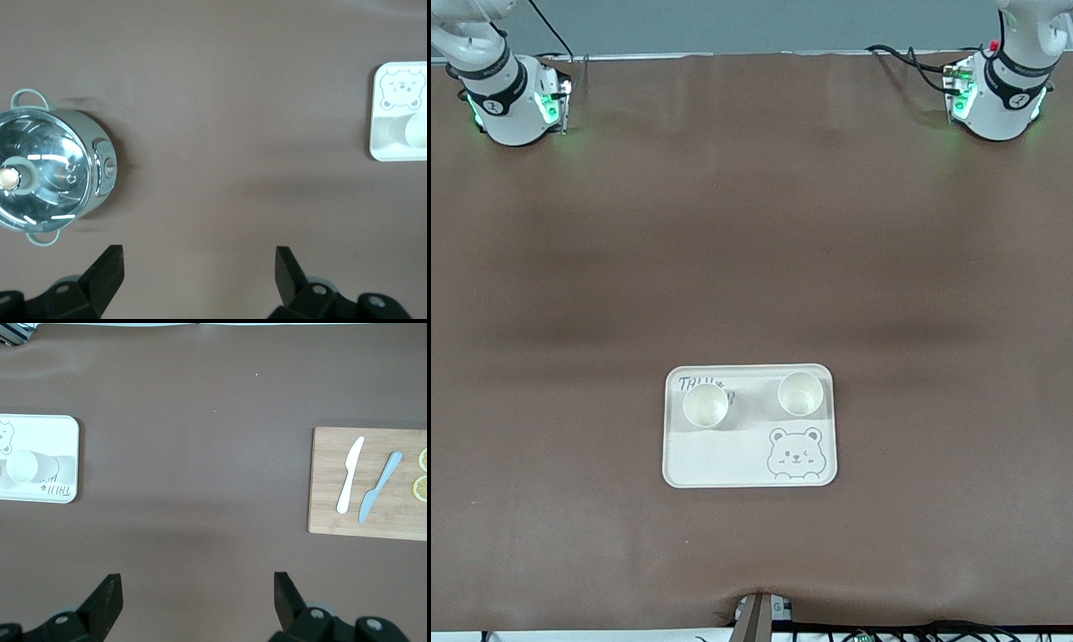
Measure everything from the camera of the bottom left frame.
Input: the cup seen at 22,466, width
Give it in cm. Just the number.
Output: 6.5
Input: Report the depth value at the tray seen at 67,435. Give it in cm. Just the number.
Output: 64.4
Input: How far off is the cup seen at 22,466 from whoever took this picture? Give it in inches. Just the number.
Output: 22.8
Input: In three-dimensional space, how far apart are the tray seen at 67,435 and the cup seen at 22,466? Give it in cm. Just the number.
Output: 12.4
